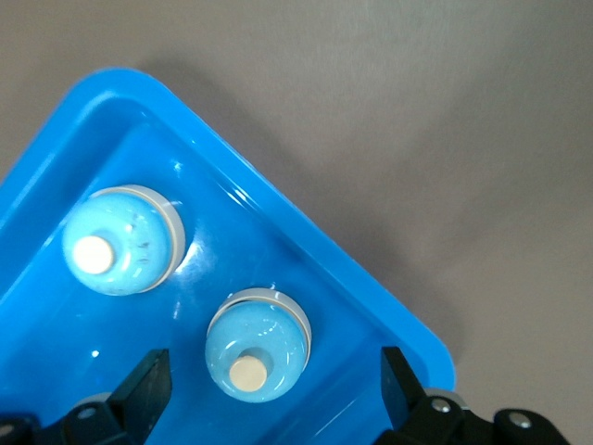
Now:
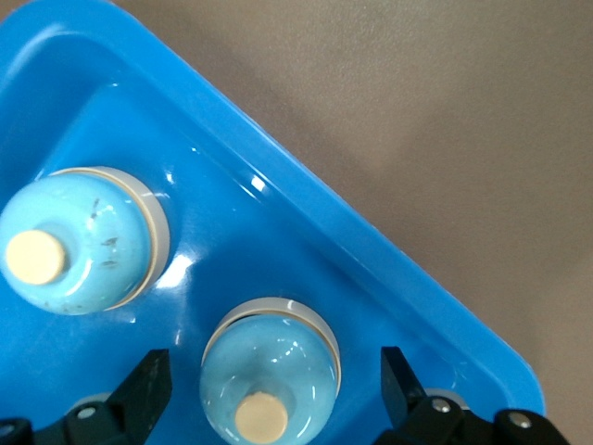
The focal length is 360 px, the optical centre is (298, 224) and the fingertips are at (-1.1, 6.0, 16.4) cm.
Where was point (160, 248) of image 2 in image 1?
[178, 247]
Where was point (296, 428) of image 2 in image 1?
[274, 383]
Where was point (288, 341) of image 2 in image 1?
[271, 321]
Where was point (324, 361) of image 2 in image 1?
[297, 337]
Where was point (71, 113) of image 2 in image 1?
[113, 146]
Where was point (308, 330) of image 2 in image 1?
[286, 314]
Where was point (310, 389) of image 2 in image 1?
[285, 356]
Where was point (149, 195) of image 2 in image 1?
[168, 204]
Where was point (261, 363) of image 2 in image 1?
[250, 336]
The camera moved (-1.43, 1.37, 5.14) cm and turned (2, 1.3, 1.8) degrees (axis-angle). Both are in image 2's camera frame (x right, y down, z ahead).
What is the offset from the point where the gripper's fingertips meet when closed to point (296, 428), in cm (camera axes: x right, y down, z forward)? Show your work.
Same point in image 1: (274, 383)
Lens distortion: small
Without the rotation = (274, 383) rotated by (-2, -1.3, -1.8) degrees = (271, 399)
Parallax in y = 399 - 428 = -29 px
Pixels from centre = 399 - 224 = 175 px
Depth = (focal length * move down - pixels from centre * move ahead) / parallax = (360 * 1.37 - 175 * 5.14) / (-29) = (493.2 - 899.5) / (-29) = -406.3 / (-29) = 14.0 cm
Right of the camera = (x - centre x) * depth / focal length = (296 - 298) * 14.0 / 360 = -0.1 cm
Down from the camera = (y - centre y) * depth / focal length = (428 - 224) * 14.0 / 360 = 7.9 cm
From the fingertips = (right, down, depth) - fingertips = (-0.1, 7.9, 14.0) - (-1.1, 6.0, 16.4) = (1.0, 1.9, -2.4) cm
Between the fingers? maybe
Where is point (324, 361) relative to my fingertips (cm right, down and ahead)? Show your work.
Same point in image 1: (297, 337)
Lens distortion: small
Without the rotation = (297, 337) rotated by (-2, -1.3, -1.8) degrees = (293, 351)
Parallax in x = 293 - 324 = -31 px
Pixels from centre = 293 - 298 = -5 px
Depth = (focal length * move right - pixels from centre * move ahead) / parallax = (360 * (-1.43) - (-5) * 5.14) / (-31) = (-514.8 - (-25.7)) / (-31) = -489.1 / (-31) = 15.8 cm
Right of the camera = (x - centre x) * depth / focal length = (324 - 298) * 15.8 / 360 = 1.1 cm
Down from the camera = (y - centre y) * depth / focal length = (361 - 224) * 15.8 / 360 = 6.0 cm
From the fingertips = (right, down, depth) - fingertips = (1.1, 6.0, 15.8) - (-1.1, 6.0, 16.4) = (2.2, 0.0, -0.6) cm
Between the fingers? maybe
